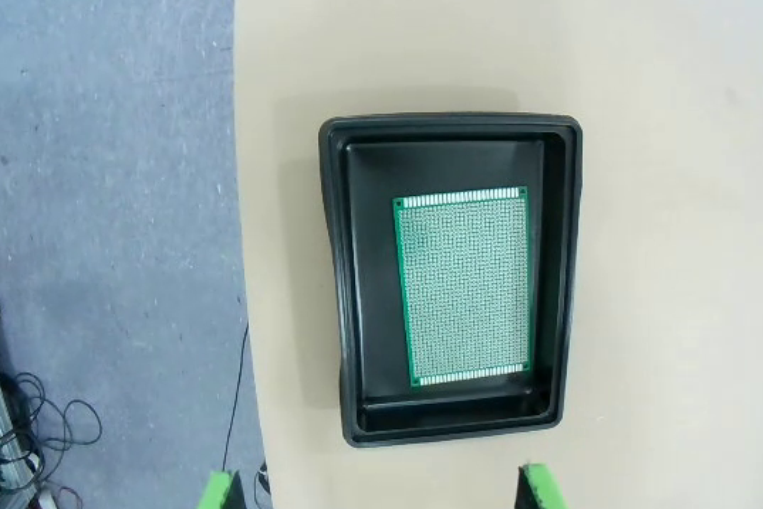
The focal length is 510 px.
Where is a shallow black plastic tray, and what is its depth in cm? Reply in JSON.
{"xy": [378, 158], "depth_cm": 27.3}
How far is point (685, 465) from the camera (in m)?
0.380
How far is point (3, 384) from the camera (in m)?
1.197
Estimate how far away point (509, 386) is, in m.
0.330
